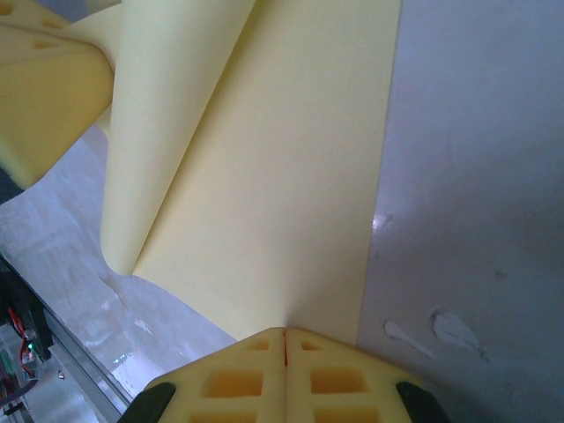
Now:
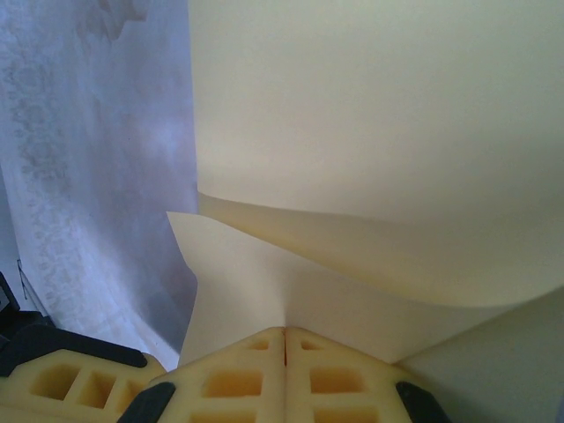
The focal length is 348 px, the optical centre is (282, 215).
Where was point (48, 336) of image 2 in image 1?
moved
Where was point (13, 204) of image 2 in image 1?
out of view
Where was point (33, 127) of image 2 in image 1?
out of view
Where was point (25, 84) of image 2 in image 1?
out of view
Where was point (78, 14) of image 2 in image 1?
out of view
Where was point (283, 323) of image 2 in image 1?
moved
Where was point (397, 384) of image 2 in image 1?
on the gripper
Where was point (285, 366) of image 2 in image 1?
on the gripper
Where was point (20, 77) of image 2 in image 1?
out of view
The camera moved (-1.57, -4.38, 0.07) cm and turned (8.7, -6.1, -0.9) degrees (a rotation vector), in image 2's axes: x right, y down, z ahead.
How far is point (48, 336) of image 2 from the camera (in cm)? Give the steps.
Match in image 1: it moved, so can't triangulate
Depth by eye ≈ 11.0 cm
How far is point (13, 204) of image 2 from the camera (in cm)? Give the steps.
Match in image 1: out of view, so can't triangulate
Depth by eye ≈ 49.4 cm
